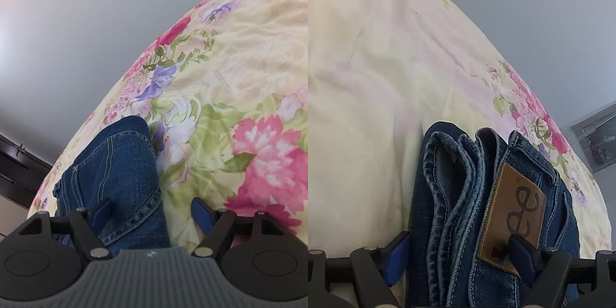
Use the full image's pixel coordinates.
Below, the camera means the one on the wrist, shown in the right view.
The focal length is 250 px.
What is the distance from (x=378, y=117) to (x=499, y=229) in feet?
0.346

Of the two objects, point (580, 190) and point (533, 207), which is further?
point (580, 190)

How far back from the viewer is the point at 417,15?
0.887ft

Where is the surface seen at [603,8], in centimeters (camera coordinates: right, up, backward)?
(96.2, 103.0, -130.5)

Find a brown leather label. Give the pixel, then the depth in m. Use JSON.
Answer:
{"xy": [514, 213], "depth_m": 0.167}

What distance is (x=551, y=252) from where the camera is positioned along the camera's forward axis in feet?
0.313

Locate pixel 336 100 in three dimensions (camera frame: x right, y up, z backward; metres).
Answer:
(-0.073, 0.033, -0.132)

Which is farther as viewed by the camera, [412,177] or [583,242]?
[583,242]

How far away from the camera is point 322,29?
0.138m

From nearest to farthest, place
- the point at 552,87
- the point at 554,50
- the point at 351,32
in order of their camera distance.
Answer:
the point at 351,32, the point at 554,50, the point at 552,87

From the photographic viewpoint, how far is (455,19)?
403mm

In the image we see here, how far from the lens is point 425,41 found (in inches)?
10.11

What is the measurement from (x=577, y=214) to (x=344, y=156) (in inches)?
20.27

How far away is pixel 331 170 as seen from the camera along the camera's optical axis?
11.2 cm

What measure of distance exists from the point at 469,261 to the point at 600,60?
1.974 meters

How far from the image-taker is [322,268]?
0.235 ft

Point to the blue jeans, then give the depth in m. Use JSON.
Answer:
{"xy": [459, 196], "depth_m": 0.149}

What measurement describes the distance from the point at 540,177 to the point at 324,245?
16.9 centimetres

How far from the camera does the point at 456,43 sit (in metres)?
0.335
